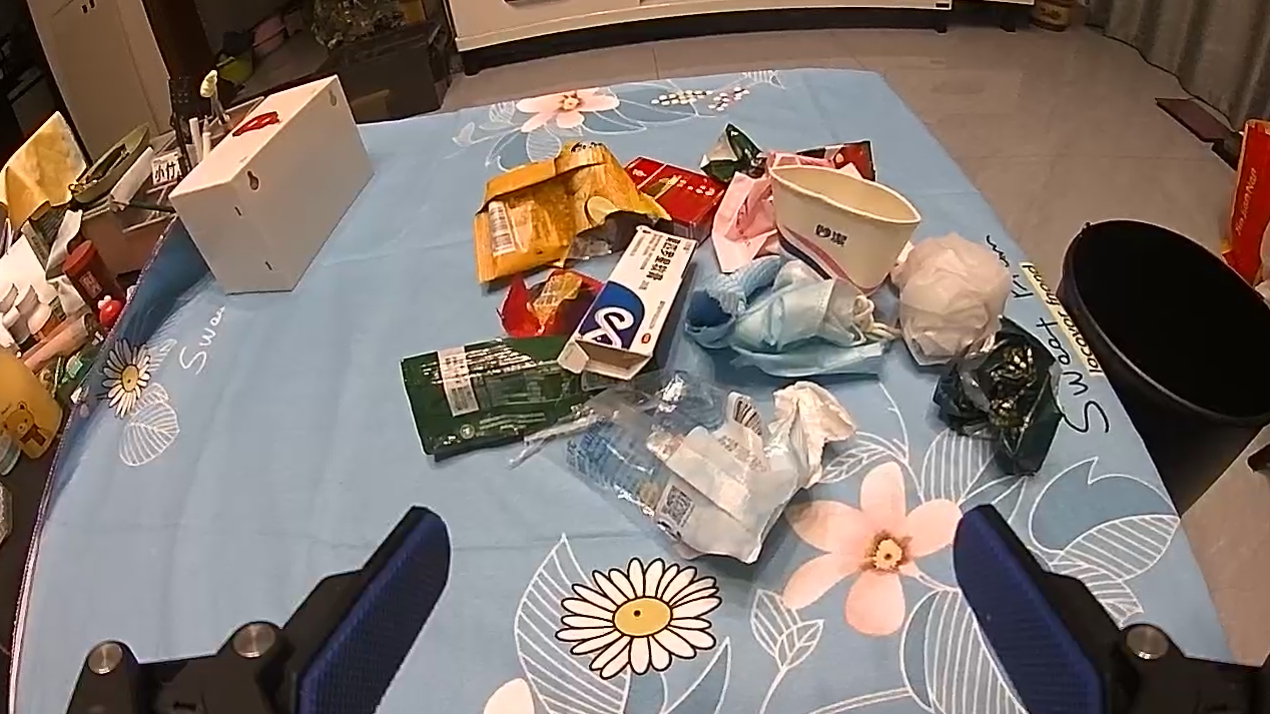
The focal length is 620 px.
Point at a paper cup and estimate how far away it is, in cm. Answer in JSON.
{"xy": [838, 230], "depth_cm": 33.0}
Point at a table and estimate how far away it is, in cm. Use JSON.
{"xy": [253, 497], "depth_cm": 30.7}
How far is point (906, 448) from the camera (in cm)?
31.4
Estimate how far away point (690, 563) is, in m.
0.280
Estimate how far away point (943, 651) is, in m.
0.238
